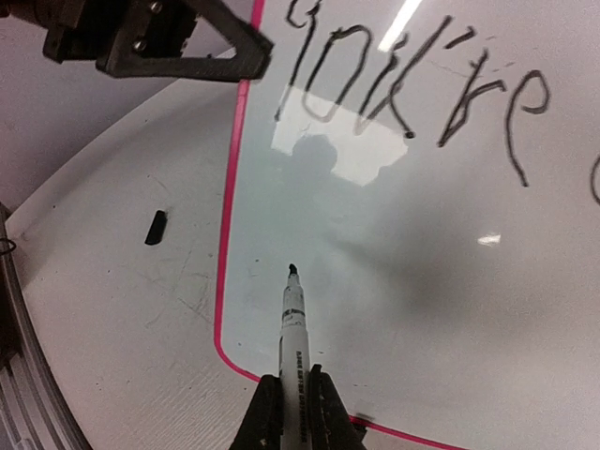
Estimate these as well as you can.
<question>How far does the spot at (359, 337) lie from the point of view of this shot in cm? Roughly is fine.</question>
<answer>18 centimeters</answer>
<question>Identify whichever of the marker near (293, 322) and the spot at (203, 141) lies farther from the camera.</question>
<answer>the spot at (203, 141)</answer>
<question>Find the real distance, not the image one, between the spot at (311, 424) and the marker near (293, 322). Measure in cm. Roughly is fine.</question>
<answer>4 centimeters</answer>
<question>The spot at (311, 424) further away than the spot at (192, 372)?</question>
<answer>no</answer>
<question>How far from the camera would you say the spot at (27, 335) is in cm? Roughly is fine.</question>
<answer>28 centimeters</answer>
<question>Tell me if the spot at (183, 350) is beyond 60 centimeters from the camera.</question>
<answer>no</answer>
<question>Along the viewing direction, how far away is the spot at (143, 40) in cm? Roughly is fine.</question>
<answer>13 centimeters</answer>
